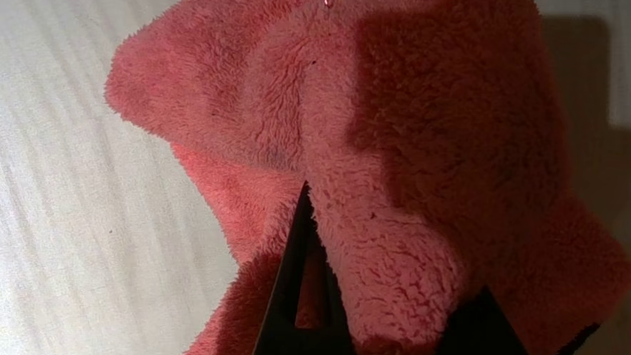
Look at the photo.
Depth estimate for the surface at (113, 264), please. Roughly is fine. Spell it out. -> Nineteen centimetres
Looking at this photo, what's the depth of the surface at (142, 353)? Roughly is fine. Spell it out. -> Twenty centimetres
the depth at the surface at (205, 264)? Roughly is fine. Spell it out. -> Nineteen centimetres
